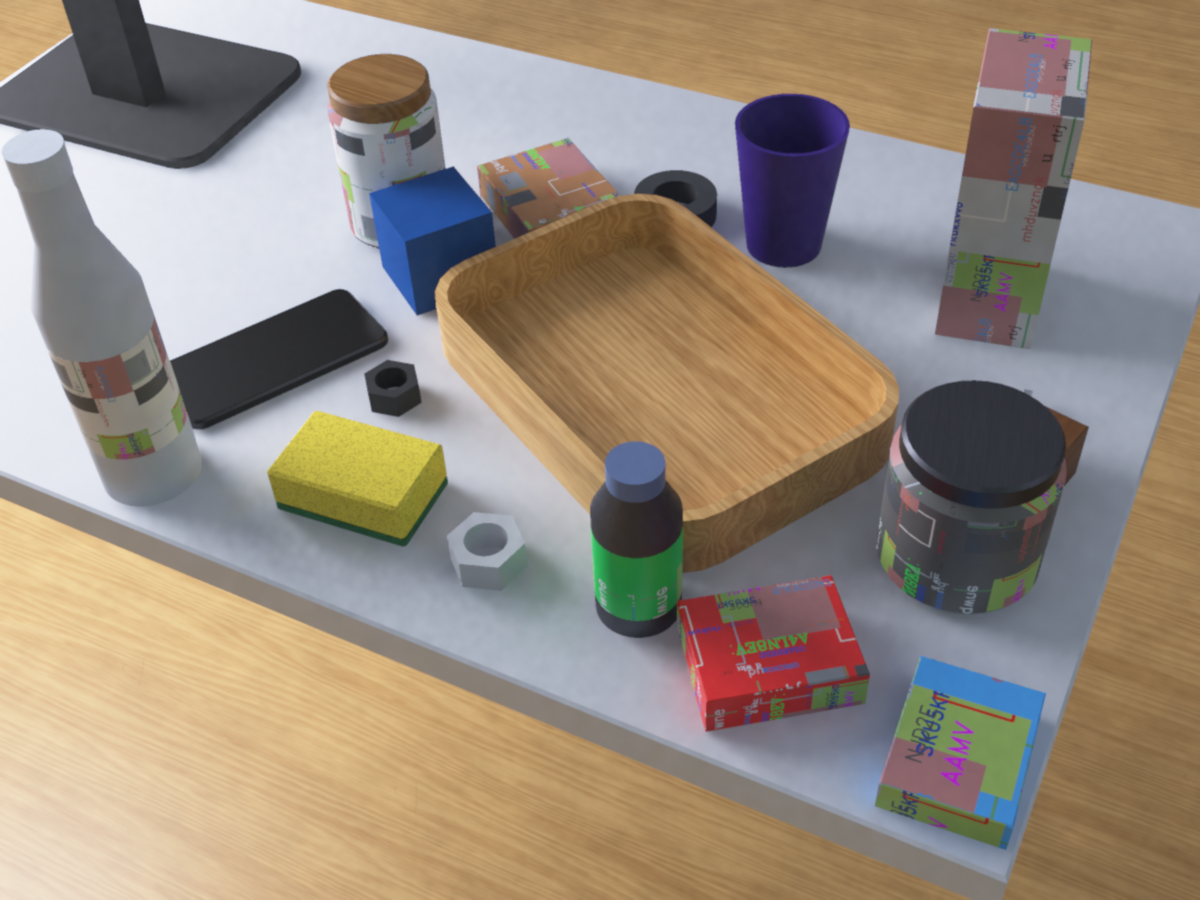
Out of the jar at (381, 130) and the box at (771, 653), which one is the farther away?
jar
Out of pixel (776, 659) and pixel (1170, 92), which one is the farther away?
pixel (1170, 92)
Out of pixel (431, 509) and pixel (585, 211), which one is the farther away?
pixel (585, 211)
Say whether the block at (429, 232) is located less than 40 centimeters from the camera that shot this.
no
